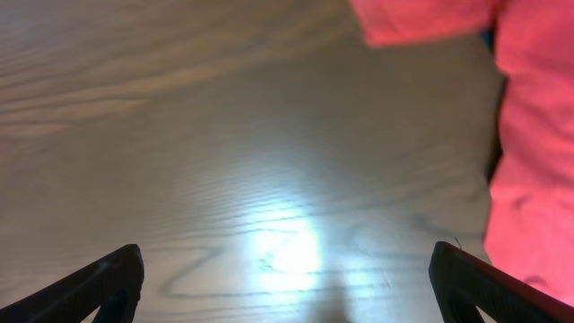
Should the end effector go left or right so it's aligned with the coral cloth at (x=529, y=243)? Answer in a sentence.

Relative to the gripper, the coral cloth at (x=529, y=243) is on the right.

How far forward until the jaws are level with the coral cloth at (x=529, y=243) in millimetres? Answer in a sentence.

Moving straight along its axis, the tool tip reaches the level of the coral cloth at (x=529, y=243) after 135mm.

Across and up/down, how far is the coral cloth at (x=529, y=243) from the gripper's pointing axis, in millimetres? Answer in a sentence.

To center the coral cloth at (x=529, y=243) on the tool axis, the gripper moves 221mm to the right and 106mm down.

